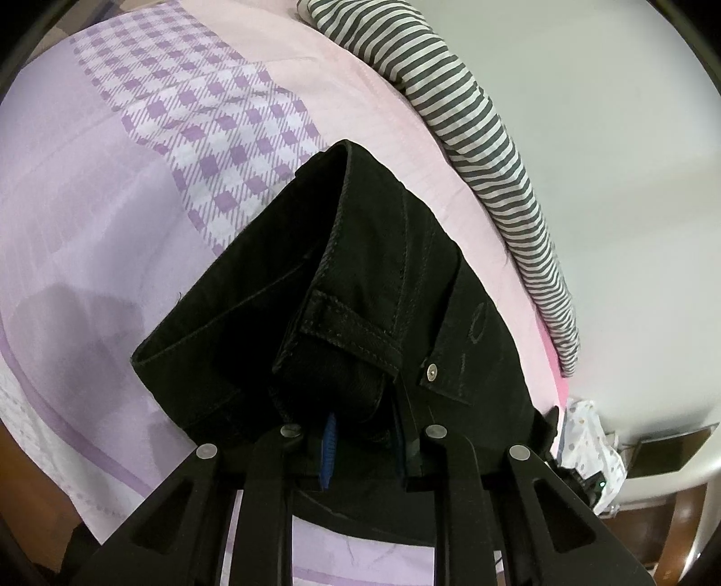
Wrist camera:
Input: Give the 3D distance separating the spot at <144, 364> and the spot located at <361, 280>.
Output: 9.9 cm
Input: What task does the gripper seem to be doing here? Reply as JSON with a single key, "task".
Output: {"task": "handling a dark garment on a bed, possibly to fold or pick it up"}
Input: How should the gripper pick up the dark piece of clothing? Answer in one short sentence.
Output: Pinch a raised fold of the fabric and lift it slowly so the sheet underneath isn't caught.
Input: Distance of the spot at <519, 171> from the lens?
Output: 32.1 cm
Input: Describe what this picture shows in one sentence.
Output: A black two-fingered gripper is over a dark garment with a metal button, lying on a bed with pink and purple bedding next to a rolled striped cloth.
